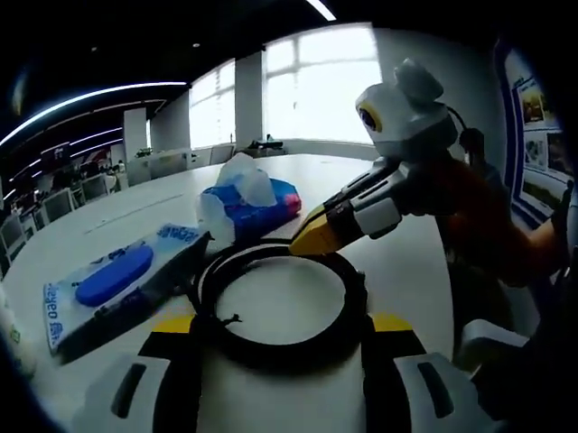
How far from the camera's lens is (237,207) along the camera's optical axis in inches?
9.08

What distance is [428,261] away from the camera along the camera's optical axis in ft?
0.584

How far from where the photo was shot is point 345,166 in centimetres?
94.4

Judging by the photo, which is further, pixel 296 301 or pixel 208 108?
pixel 208 108

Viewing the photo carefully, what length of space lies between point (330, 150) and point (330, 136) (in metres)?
0.193

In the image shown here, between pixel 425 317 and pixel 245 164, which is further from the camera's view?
pixel 245 164

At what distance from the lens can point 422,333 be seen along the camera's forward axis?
9.9 centimetres

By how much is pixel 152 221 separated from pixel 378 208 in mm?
365

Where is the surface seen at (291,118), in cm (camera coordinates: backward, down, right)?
(-237.9, -155.2, 6.5)

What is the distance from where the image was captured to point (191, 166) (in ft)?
3.813

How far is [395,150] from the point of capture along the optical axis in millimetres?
124

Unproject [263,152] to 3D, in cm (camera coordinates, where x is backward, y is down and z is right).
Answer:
(-241.5, -103.0, -31.4)

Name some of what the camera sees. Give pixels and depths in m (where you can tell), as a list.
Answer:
- black cable coil (271, 347)
- blue tissue pack (253, 203): 0.244 m
- white table (397, 271): 0.169 m
- blue lid (113, 280)

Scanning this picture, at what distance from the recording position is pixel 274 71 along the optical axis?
2218 millimetres

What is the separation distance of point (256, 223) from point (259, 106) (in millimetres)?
3002

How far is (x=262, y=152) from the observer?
242.1cm

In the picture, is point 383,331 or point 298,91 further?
point 298,91

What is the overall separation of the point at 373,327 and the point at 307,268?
0.101 metres
